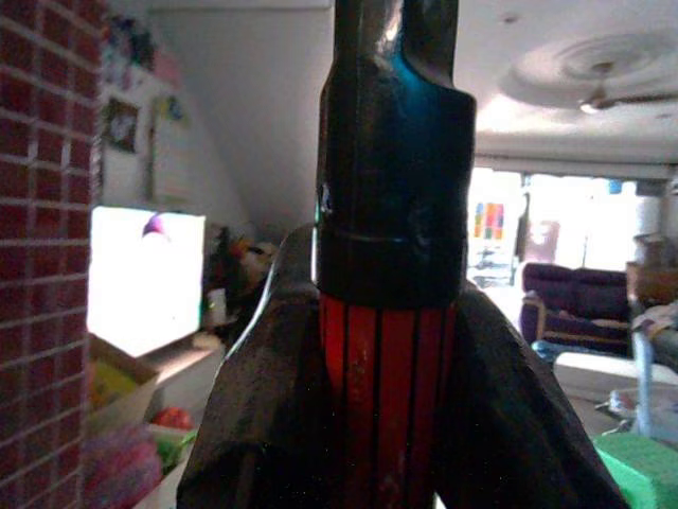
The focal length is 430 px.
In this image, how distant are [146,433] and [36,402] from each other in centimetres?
45.1

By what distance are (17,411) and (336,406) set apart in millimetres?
624

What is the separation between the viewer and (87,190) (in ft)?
1.953

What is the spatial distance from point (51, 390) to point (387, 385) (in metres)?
0.658

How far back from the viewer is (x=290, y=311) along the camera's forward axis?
6.5 cm

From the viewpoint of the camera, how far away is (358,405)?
2.42 inches

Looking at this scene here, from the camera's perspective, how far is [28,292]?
0.521m

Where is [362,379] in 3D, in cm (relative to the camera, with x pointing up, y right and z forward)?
(-1.8, 0.3, 6.0)

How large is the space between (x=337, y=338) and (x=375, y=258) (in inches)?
0.50

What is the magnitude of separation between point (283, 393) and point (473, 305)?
0.112ft

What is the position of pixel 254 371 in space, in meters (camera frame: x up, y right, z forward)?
(-0.016, -0.011, 0.057)

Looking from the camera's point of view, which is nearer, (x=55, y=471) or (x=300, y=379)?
(x=300, y=379)

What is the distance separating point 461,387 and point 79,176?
650 mm

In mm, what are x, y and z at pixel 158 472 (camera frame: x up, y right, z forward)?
(-480, -400, 935)

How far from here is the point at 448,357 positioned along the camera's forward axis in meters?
0.063

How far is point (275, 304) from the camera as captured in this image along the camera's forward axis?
67 mm

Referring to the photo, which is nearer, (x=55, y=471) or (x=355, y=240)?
(x=355, y=240)

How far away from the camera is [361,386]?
6.1 cm

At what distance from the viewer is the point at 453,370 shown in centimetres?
6.4

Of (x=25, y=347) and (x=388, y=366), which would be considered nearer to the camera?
(x=388, y=366)

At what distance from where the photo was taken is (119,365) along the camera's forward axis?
3.660 feet
